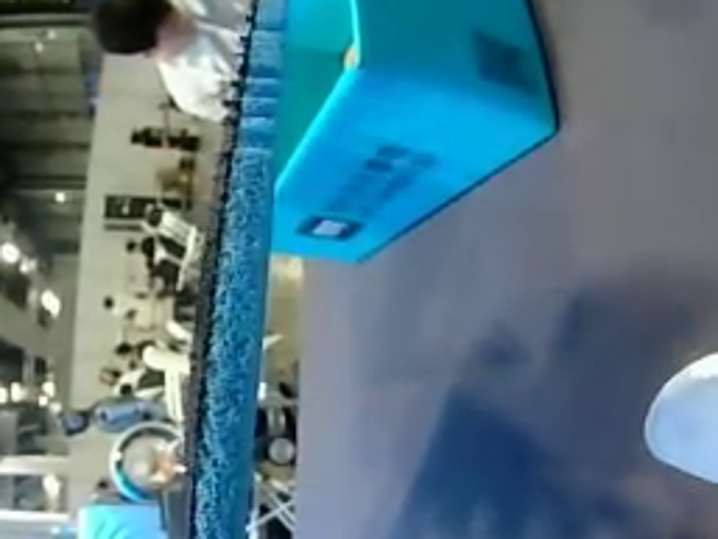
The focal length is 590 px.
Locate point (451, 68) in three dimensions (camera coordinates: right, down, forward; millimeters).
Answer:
(60, -125, 346)

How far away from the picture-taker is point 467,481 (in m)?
0.422

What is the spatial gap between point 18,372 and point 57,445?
1217 mm

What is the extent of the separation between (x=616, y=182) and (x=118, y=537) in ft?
10.023

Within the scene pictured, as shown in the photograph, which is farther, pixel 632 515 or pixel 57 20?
pixel 57 20

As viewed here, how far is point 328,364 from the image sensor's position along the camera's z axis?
0.753 metres

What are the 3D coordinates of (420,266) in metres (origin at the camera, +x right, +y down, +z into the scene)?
(0.057, -0.004, 0.548)

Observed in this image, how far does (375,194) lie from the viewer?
492mm

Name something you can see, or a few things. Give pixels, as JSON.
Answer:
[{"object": "insole", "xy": [227, 456]}]

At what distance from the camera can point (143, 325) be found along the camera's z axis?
22.124 feet

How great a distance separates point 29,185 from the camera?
24.028 ft

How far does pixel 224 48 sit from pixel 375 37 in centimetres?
143.0

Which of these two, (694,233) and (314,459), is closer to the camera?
(694,233)

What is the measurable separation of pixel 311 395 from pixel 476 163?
18.89 inches

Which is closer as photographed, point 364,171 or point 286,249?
point 364,171

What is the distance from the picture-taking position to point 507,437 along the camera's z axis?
388 millimetres

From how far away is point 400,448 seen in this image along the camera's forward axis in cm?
53.3

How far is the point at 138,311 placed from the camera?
685.6 centimetres
